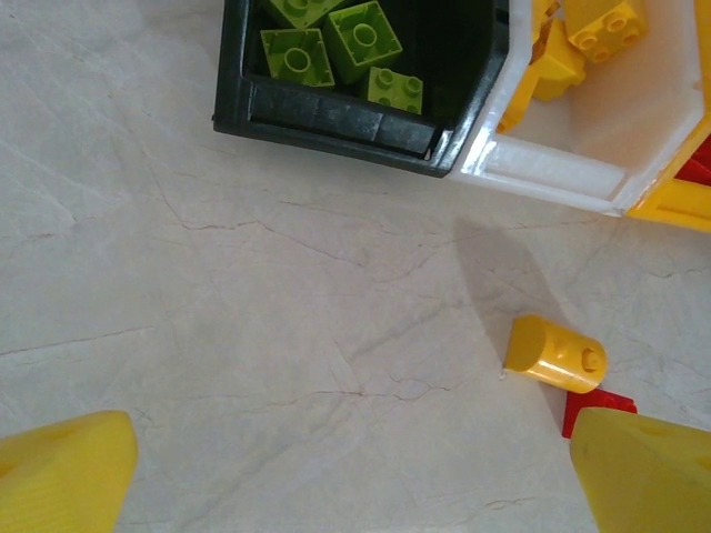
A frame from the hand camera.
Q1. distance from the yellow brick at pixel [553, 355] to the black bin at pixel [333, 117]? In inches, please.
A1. It comes to 7 inches.

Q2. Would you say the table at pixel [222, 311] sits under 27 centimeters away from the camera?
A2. yes

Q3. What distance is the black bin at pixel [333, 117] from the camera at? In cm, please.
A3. About 20 centimeters.

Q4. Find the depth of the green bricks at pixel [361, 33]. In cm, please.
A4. Depth: 24 centimeters.

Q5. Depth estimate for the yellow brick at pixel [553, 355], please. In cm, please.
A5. 23 centimeters from the camera.

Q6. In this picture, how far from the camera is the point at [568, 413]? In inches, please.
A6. I'd say 10 inches.

